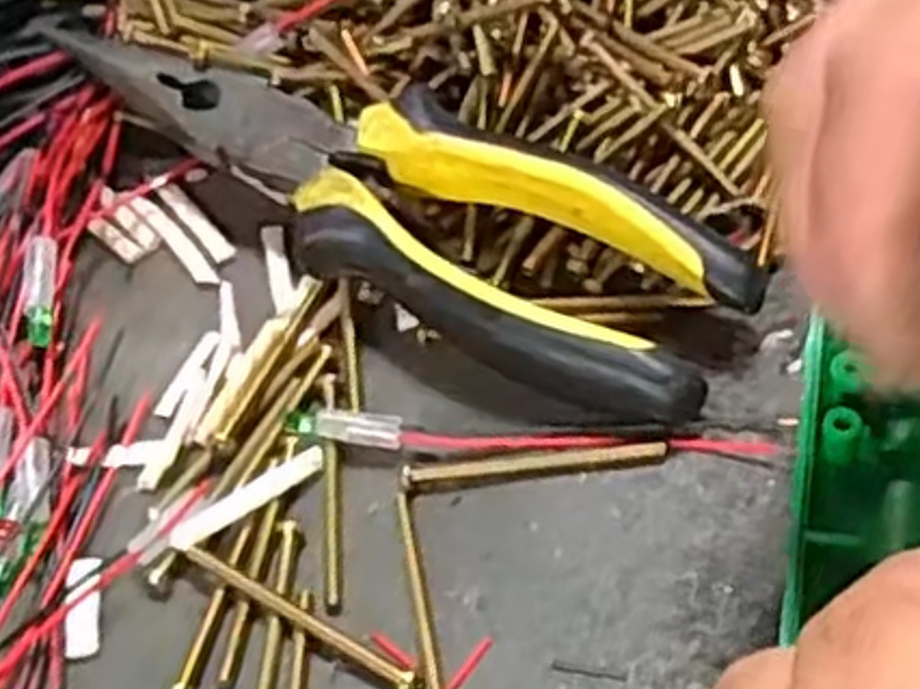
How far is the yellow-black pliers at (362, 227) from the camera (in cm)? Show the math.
Opposite edges: (72, 57), (703, 374)
Real span parallel to the image plane ~ 16.1 cm
Span in pixels = sqrt((703 - 72)**2 + (374 - 57)**2) = 706 px
Focal length ~ 1280 px
Distance from the camera = focal length * real span / span in pixels = 1280 * 16.1 / 706 = 29.2 cm
